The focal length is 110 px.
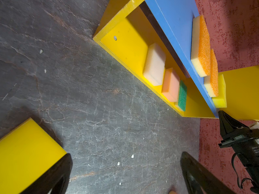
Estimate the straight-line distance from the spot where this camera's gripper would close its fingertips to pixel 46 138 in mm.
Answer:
122

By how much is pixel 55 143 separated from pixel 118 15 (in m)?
0.20

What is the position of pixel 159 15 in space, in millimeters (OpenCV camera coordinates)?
(42, -106, 151)

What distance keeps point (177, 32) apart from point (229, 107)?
419mm

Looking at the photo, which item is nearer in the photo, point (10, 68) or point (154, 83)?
point (10, 68)

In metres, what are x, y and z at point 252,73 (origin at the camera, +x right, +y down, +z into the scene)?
(0.468, -0.084, 0.427)

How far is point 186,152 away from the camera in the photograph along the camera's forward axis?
92mm

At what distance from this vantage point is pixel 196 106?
1.652ft

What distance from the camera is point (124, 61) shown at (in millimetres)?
282

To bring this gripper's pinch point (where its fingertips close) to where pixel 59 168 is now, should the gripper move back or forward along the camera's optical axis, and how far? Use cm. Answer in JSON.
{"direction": "back", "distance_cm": 1.8}

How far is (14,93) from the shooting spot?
0.478 feet

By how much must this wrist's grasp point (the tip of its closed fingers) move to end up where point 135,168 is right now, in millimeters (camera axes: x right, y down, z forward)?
(18, 130, 203)

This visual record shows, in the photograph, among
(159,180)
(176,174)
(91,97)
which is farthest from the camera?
(176,174)

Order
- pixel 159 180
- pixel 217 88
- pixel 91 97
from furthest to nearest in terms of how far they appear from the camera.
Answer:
1. pixel 159 180
2. pixel 217 88
3. pixel 91 97

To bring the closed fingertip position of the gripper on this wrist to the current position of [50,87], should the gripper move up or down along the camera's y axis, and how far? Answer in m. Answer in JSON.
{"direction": "up", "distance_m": 0.065}

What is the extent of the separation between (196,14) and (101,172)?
43.9cm

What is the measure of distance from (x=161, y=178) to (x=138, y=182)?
125mm

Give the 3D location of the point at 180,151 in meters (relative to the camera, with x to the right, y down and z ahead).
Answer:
(0.231, 0.231, 0.507)

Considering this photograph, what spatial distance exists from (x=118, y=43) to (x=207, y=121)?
82.7cm

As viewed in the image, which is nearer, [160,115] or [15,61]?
[15,61]

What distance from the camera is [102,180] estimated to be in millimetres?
228

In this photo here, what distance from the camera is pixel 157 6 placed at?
14.3cm

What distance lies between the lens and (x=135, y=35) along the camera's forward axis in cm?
31.7

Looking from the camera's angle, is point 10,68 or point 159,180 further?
point 159,180

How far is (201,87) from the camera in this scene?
11.42 inches

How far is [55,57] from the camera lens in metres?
0.18

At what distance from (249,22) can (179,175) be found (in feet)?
1.99
